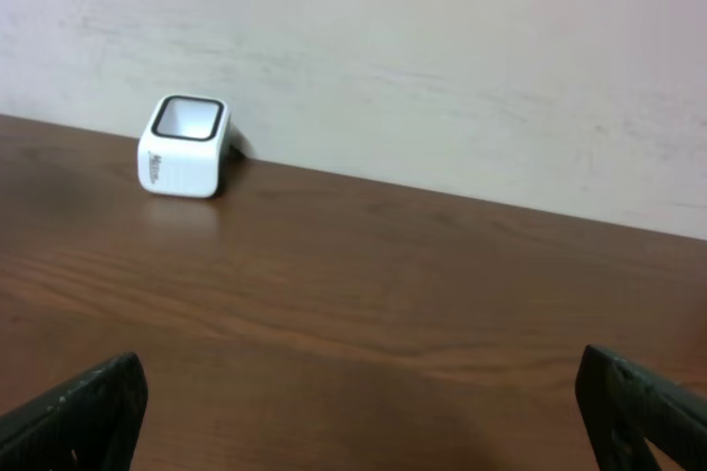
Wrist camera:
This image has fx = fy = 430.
Query: can u tell if the scanner seen at (183, 145) is left or right of gripper
Result: left
Query: From this vantage point, how far off is the scanner seen at (183, 145)? Give it in inches. Leave out the unit.
Result: 18.0
